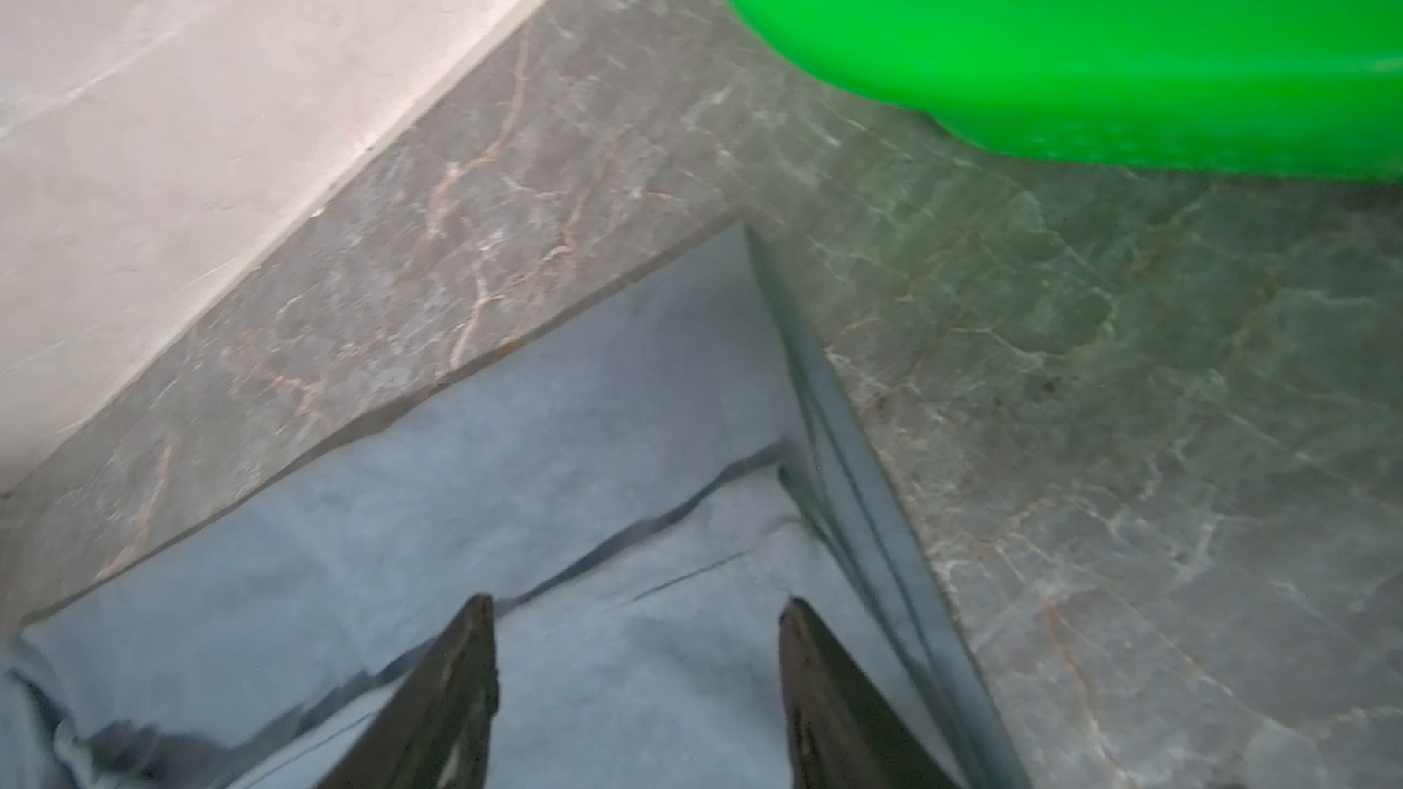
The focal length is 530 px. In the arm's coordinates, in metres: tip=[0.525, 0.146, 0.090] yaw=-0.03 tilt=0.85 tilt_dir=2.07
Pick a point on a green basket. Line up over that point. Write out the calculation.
Green basket: pixel (1061, 33)
Where the gripper would land: (759, 555)
Offset right in the image ≈ 0.069 m
Offset up in the image ≈ 0.069 m
Image right, in the arm's axes = (cos(yaw), sin(yaw)) = (cos(-0.03), sin(-0.03)) = (1.000, -0.030)
Image up, in the arm's axes = (-sin(yaw), cos(yaw)) = (0.030, 1.000)
Move = offset right × image right + offset up × image up = 0.069 × (1.000, -0.030) + 0.069 × (0.030, 1.000) = (0.071, 0.067) m
Goal = tip + move = (0.525, 0.146) + (0.071, 0.067) = (0.596, 0.213) m
Distance to move = √(0.071² + 0.067²) = 0.098 m
Lined up to begin with (within 0.02 m)? 0.098 ≥ 0.02, so no
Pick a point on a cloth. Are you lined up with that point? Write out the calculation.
Cloth: pixel (569, 500)
Where the gripper would land: (759, 555)
Offset right in the image ≈ -0.068 m
Offset up in the image ≈ 0.012 m
Image right, in the arm's axes = (cos(yaw), sin(yaw)) = (cos(-0.03), sin(-0.03)) = (1.000, -0.030)
Image up, in the arm's axes = (-sin(yaw), cos(yaw)) = (0.030, 1.000)
Move = offset right × image right + offset up × image up = -0.068 × (1.000, -0.030) + 0.012 × (0.030, 1.000) = (-0.068, 0.014) m
Goal = tip + move = (0.525, 0.146) + (-0.068, 0.014) = (0.457, 0.160) m
Distance to move = √((-0.068)² + 0.014²) = 0.069 m
Lined up (within 0.02 m)? 0.069 ≥ 0.02, so no
